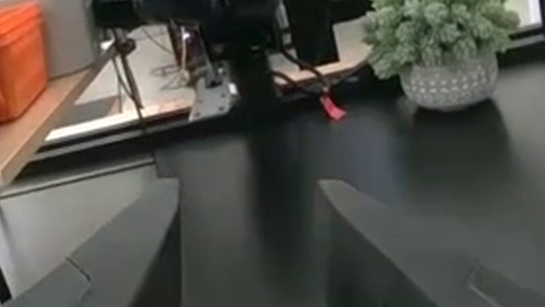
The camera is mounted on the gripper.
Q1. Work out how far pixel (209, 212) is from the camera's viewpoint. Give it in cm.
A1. ~48.2 centimetres

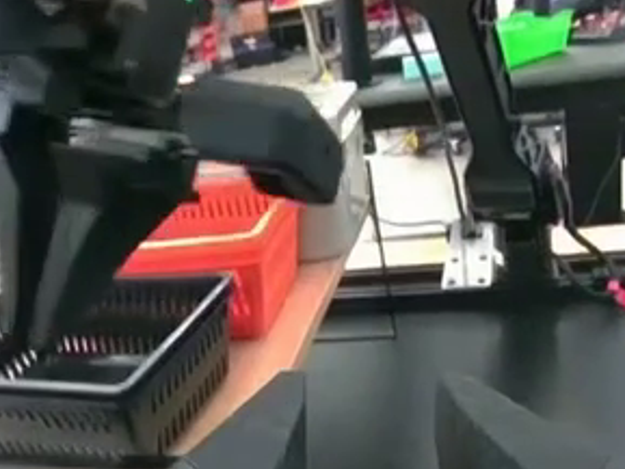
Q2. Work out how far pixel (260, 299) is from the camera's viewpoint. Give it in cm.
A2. ~41.6 centimetres

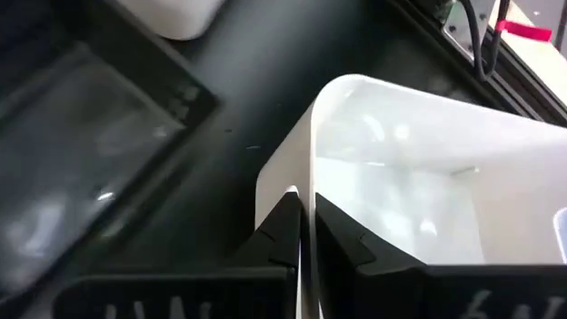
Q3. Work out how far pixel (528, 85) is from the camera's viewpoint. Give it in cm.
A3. ~36.1 centimetres

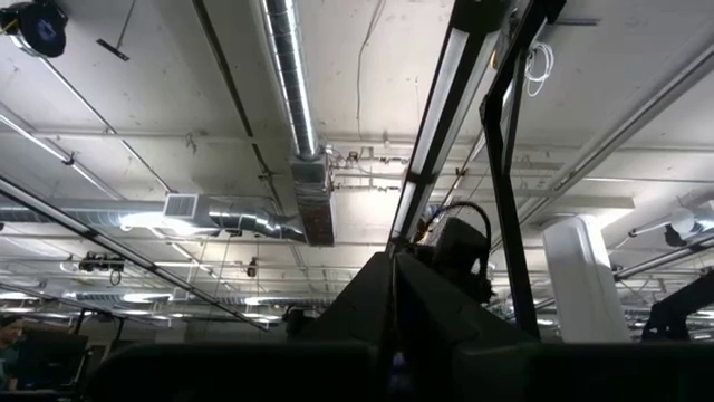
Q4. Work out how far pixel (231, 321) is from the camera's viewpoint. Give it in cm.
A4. ~527.7 centimetres

